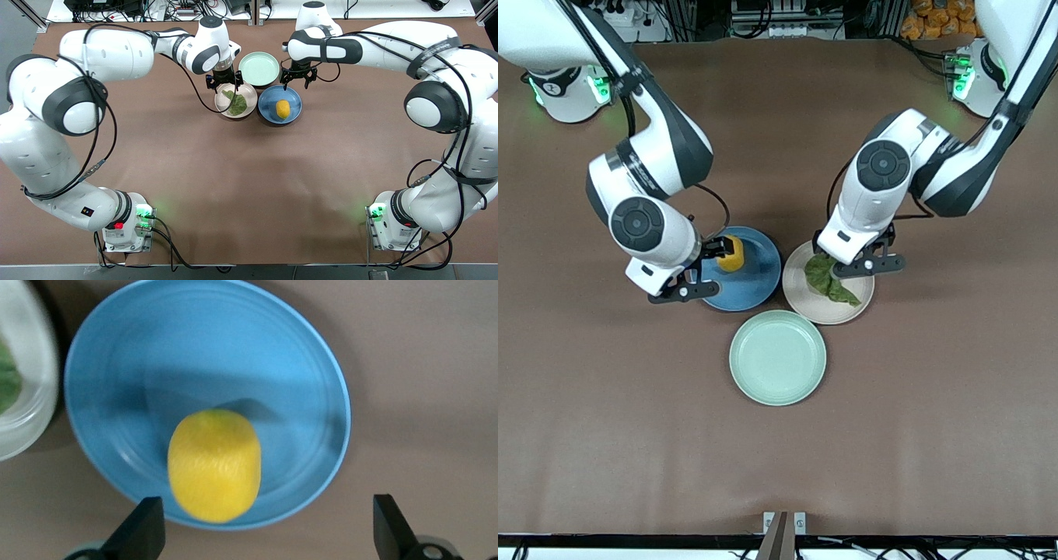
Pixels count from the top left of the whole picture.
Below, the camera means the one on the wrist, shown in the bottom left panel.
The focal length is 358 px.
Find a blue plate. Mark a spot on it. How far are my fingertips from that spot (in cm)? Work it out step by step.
Where the fingertips would meet: at (269, 501), depth ≈ 16.4 cm
Blue plate: at (207, 356), depth ≈ 24.5 cm
Forward = object depth − fingertip depth = 24.5 − 16.4 = 8.1 cm
Right of the fingertips ≈ -4.8 cm
Down from the fingertips ≈ -7.0 cm
Distance = √(forward² + right² + down²) = √(8.1² + (-4.8)² + (-7.0)²) = 11.7 cm
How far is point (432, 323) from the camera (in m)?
0.229
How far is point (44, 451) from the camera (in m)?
0.295
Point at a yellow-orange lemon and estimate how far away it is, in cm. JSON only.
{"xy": [214, 464], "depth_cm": 21.4}
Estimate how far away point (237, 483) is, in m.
0.221
